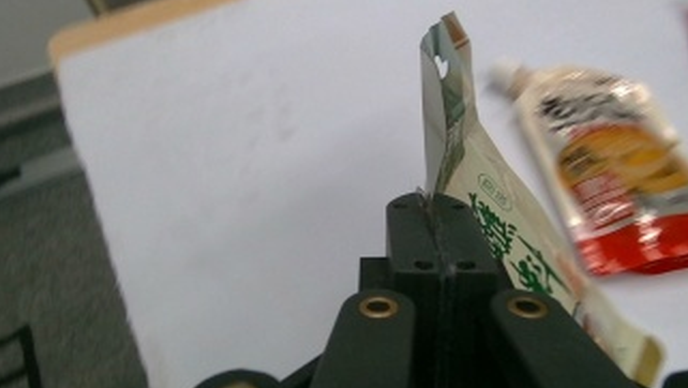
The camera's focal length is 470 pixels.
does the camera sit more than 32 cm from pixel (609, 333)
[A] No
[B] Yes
A
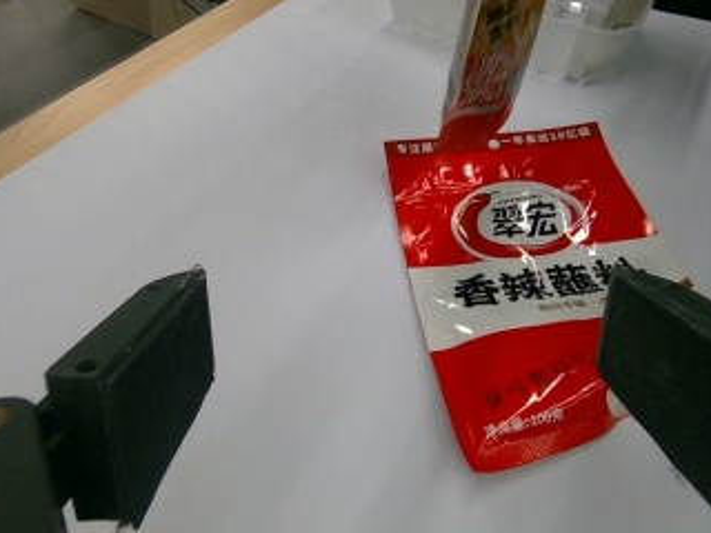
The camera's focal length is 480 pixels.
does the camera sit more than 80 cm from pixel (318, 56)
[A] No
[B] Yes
A
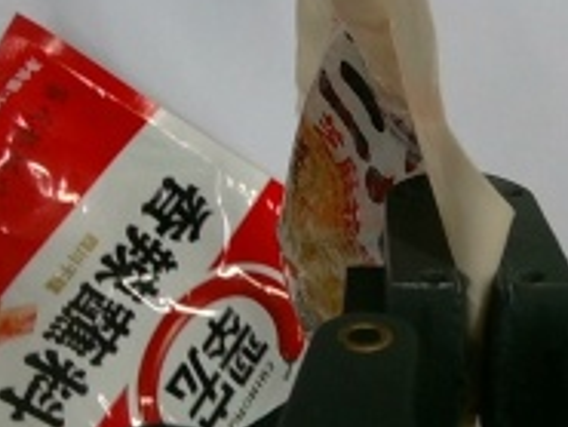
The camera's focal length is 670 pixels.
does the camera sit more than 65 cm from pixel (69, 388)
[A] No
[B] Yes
A
